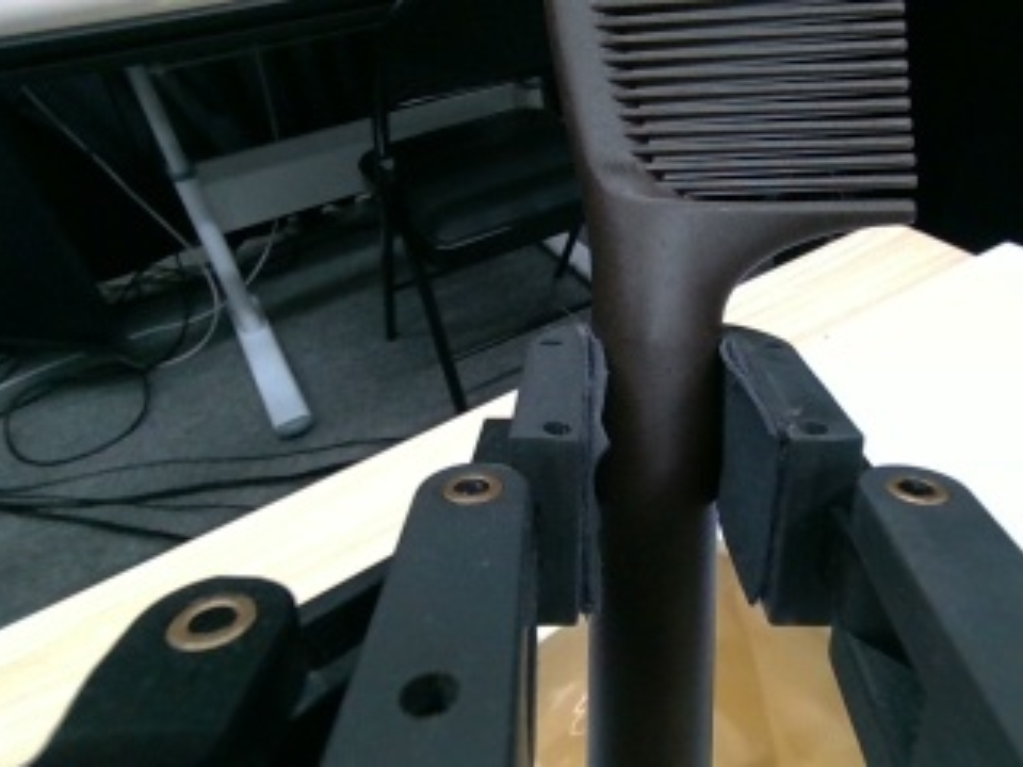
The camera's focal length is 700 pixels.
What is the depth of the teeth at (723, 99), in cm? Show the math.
Actual span ≈ 4.1 cm
Edge pixels: (615, 99), (906, 99)
Span in the image = 906 - 615 = 291 px
Distance = focal length * actual span / span in the image = 700 * 4.1 / 291 = 9.9 cm
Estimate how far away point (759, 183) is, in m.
0.099
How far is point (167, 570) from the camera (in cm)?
34.1
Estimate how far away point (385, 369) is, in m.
1.476
